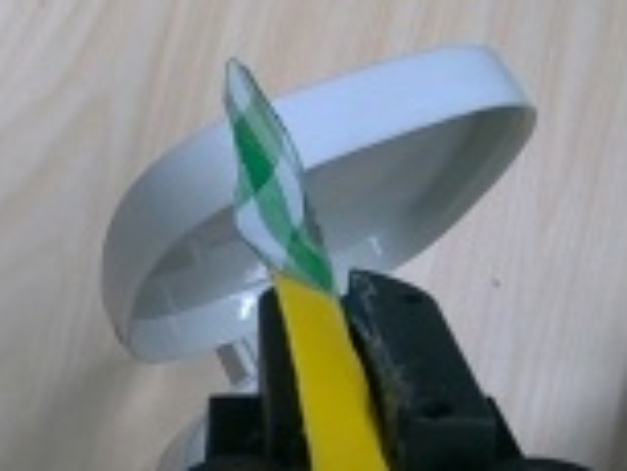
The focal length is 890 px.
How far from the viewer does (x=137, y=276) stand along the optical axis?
132 mm

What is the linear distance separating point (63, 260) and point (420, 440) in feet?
0.766

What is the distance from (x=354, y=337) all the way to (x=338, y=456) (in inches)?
0.74

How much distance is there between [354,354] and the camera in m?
0.095

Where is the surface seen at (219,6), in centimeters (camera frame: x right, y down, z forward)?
(-3.7, -8.8, 34.6)

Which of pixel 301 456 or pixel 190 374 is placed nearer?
pixel 301 456

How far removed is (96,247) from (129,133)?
0.045m

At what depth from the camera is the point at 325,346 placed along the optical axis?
9.4 cm

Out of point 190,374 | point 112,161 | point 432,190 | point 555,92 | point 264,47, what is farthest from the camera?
point 555,92

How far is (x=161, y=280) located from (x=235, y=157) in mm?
49

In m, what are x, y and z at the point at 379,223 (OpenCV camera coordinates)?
(0.013, -0.002, 0.188)

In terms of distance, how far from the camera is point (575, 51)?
38.6 centimetres

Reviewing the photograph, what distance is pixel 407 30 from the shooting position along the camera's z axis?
36.6 centimetres

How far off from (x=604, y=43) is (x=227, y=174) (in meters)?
0.328

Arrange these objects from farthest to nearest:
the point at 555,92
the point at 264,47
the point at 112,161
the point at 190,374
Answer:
the point at 555,92
the point at 264,47
the point at 112,161
the point at 190,374

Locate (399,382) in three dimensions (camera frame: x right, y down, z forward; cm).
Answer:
(0.8, 1.4, 8.5)

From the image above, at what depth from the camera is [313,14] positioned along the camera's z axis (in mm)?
357

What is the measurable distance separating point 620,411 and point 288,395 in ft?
0.886

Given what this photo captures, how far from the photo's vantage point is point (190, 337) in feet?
0.590

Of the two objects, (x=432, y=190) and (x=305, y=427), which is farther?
(x=432, y=190)

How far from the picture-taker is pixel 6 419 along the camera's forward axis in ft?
0.882

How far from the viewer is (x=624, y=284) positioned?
34.9cm
